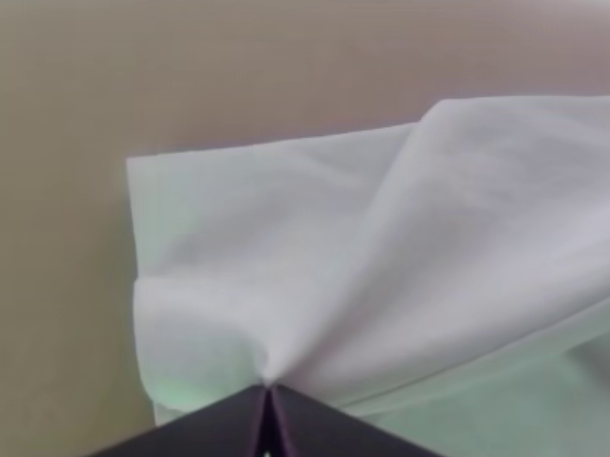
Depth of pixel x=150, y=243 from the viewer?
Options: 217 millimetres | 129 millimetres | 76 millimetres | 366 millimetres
217 millimetres
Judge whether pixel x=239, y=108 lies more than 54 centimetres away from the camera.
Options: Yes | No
No
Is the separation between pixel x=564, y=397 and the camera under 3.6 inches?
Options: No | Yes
No
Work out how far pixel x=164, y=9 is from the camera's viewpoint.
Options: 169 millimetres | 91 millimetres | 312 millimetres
312 millimetres
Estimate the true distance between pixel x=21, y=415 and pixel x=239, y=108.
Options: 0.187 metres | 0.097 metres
0.187 metres
